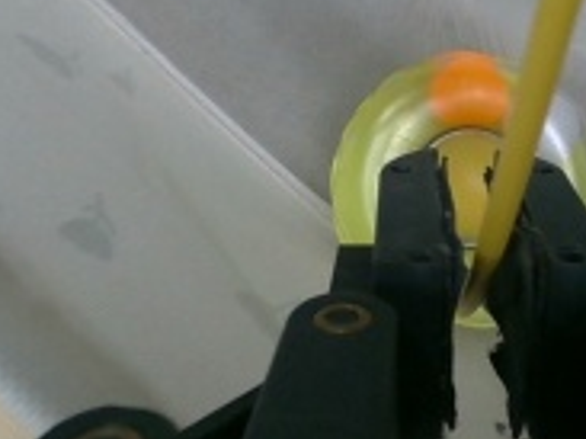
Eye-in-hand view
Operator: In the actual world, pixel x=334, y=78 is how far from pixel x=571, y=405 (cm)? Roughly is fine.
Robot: 20 centimeters.
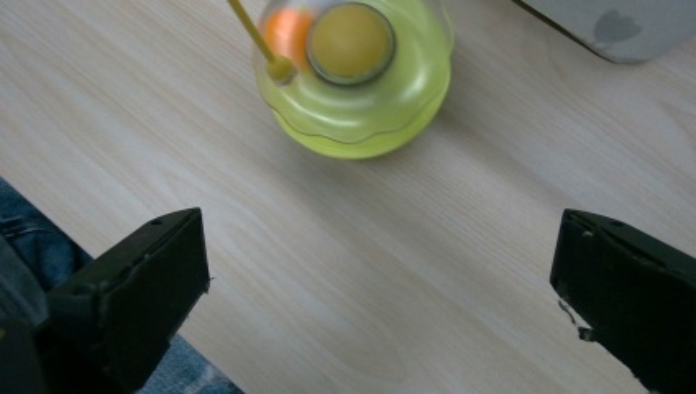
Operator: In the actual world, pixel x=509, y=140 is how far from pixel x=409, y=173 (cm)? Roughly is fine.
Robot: 6 centimeters.
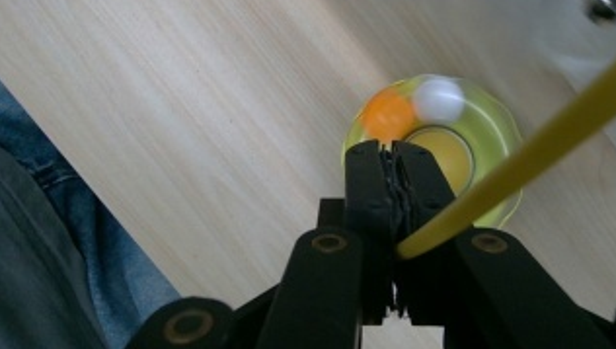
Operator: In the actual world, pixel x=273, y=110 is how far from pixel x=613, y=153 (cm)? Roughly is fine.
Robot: 20 centimeters.
